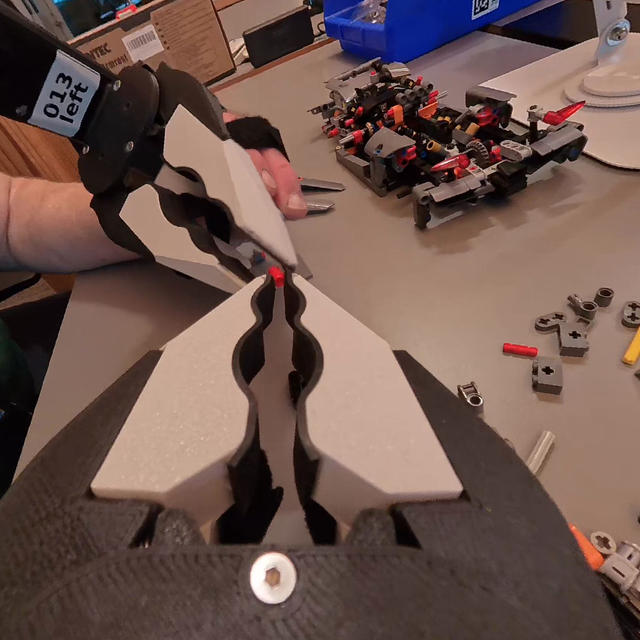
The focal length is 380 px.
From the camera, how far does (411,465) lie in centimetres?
7.1

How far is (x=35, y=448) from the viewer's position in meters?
0.243

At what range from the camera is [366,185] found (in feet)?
1.186

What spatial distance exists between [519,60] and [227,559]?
1.868ft

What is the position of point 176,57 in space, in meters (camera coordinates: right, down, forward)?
(-0.273, -0.490, 0.677)

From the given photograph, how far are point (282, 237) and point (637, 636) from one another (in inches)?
7.09

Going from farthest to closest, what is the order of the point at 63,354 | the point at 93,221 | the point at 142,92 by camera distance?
the point at 93,221 > the point at 63,354 > the point at 142,92

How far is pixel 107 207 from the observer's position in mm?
198

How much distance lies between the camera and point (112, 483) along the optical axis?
0.061m

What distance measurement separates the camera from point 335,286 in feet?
0.930

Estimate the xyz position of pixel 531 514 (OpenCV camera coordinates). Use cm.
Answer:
(3.3, 3.1, 6.6)

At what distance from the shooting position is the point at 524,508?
0.066 metres

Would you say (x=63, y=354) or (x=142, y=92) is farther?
(x=63, y=354)

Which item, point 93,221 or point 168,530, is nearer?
point 168,530

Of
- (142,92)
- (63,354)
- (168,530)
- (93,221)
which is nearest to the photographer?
(168,530)

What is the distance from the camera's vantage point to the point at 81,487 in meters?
0.060

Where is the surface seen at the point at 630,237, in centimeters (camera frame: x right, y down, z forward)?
(18.3, -5.0, 25.2)

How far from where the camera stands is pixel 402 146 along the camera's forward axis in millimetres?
300

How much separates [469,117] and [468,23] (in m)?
0.328

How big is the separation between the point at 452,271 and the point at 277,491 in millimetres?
176

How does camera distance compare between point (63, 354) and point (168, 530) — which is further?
point (63, 354)

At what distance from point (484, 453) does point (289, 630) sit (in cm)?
4.6
